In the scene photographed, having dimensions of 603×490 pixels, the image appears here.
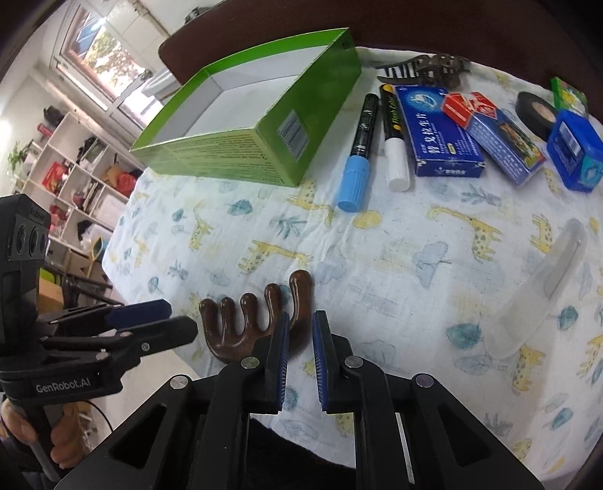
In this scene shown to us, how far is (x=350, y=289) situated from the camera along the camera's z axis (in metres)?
0.137

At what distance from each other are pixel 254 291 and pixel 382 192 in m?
0.115

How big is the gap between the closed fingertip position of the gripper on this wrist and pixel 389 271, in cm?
6.0

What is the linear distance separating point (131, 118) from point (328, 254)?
2176 millimetres

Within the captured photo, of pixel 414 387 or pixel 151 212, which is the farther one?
pixel 151 212

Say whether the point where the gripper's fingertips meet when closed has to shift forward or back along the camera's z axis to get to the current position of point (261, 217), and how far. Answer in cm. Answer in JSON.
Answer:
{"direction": "forward", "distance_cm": 5.4}

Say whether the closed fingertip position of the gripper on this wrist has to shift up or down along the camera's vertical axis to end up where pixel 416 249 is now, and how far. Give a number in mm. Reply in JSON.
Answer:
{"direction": "up", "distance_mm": 41}

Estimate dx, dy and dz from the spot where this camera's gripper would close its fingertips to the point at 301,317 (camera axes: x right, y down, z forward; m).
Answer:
(0.000, -0.001, 0.007)

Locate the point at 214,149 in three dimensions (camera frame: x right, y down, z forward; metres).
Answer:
(-0.070, -0.087, 0.166)

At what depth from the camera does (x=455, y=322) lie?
4.21 inches

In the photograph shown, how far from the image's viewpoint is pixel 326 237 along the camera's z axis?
0.154 meters

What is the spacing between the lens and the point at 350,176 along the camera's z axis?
14.9 cm

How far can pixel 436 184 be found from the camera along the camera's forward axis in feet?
0.456

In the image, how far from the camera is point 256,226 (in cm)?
18.2

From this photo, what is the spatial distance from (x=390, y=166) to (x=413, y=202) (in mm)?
29

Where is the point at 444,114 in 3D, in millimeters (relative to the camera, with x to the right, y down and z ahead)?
(118, -116, 136)

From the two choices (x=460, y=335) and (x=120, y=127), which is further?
(x=120, y=127)

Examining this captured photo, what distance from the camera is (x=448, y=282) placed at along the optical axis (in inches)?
4.58

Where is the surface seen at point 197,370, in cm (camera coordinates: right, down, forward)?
(-8.1, 8.9, 15.6)

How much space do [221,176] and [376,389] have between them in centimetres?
22.6

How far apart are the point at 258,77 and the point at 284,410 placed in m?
0.412

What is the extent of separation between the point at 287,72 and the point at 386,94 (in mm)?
176

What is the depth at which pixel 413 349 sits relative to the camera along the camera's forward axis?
0.111 metres

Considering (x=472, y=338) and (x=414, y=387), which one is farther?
(x=472, y=338)

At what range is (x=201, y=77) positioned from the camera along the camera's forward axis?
0.287 m

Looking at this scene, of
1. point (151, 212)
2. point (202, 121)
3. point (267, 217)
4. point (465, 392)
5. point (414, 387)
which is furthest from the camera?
point (202, 121)

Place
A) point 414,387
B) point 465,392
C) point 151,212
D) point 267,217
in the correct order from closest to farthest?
point 414,387 → point 465,392 → point 267,217 → point 151,212
